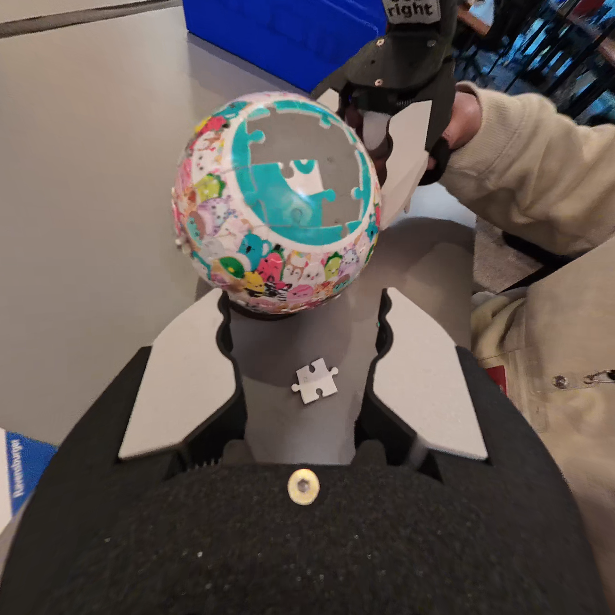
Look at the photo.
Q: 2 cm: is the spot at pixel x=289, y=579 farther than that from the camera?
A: yep
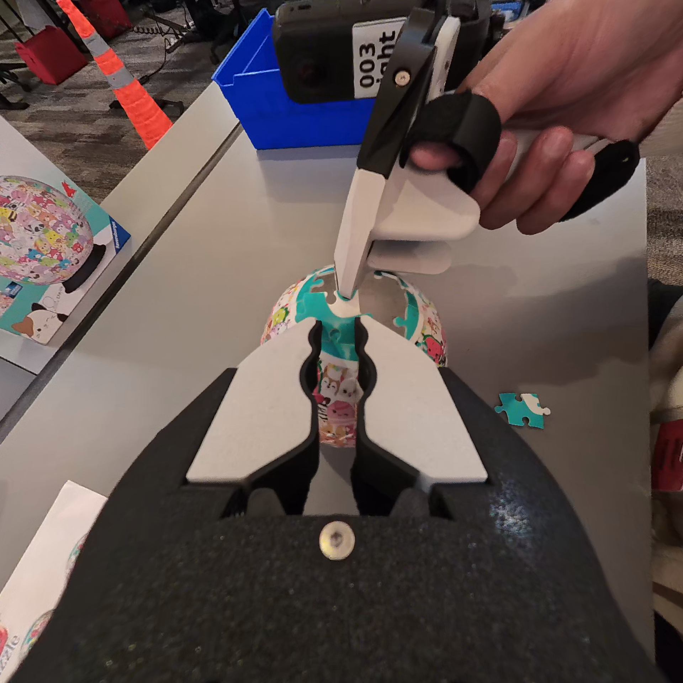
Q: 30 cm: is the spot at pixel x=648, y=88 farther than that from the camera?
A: nope
